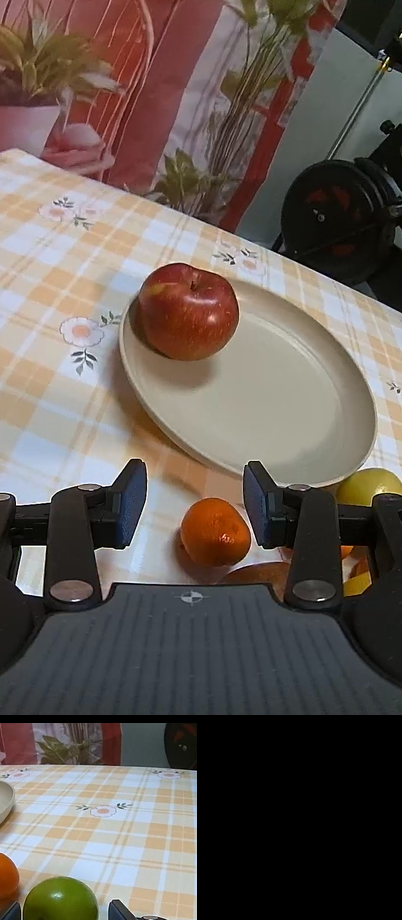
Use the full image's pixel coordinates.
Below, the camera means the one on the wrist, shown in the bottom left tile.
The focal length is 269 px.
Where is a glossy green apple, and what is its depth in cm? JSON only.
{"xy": [60, 914], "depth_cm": 12.3}
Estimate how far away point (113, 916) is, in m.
0.124
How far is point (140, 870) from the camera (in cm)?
21.8
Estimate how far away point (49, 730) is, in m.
0.874
